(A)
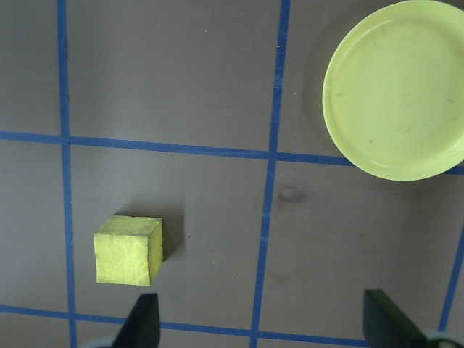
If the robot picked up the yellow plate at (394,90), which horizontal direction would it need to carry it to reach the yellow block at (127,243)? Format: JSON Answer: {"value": "left"}
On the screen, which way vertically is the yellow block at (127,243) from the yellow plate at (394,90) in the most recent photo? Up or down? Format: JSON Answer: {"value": "down"}
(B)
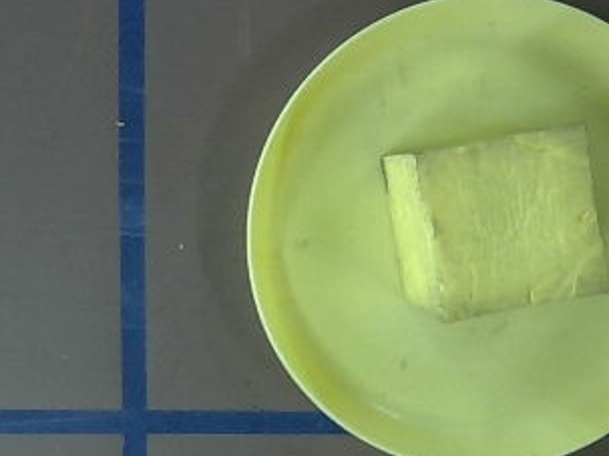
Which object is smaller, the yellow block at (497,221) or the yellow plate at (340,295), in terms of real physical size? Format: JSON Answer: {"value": "yellow block"}
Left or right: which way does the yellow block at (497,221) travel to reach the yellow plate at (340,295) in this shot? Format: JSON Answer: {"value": "left"}
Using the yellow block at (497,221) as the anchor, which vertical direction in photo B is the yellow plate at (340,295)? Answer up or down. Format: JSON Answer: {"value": "down"}
